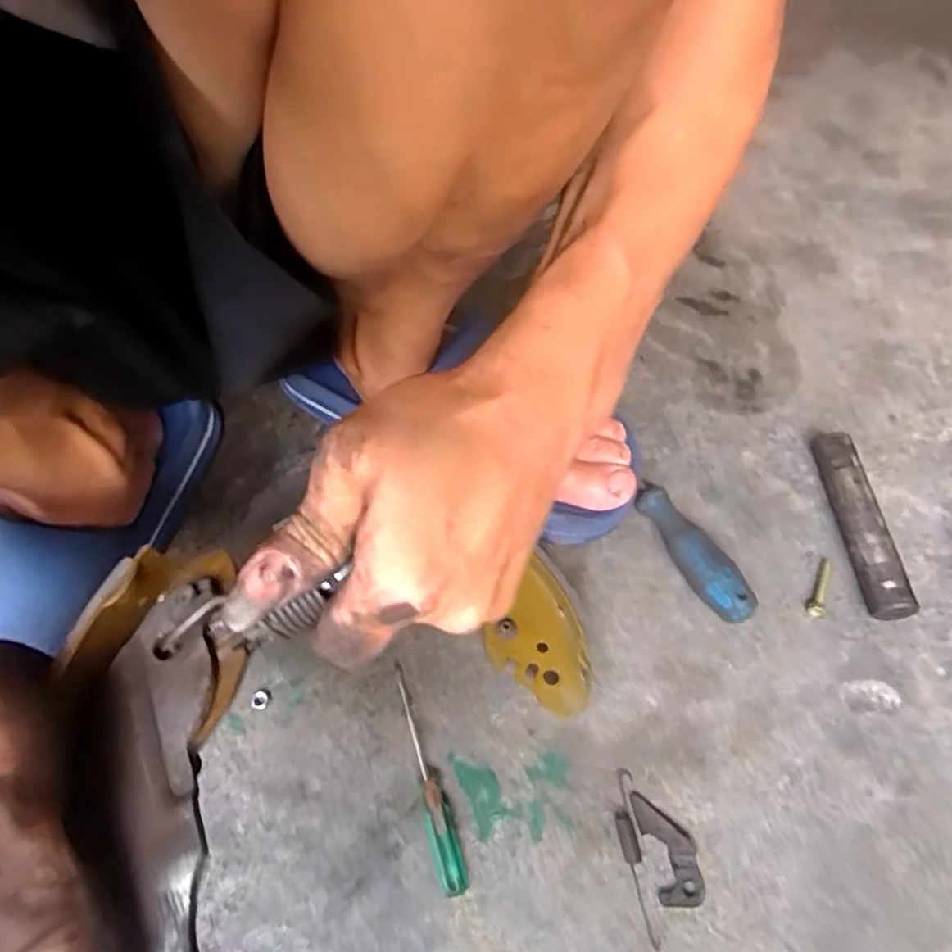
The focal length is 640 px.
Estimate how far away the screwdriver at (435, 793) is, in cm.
34.8
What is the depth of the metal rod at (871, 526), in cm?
41.3
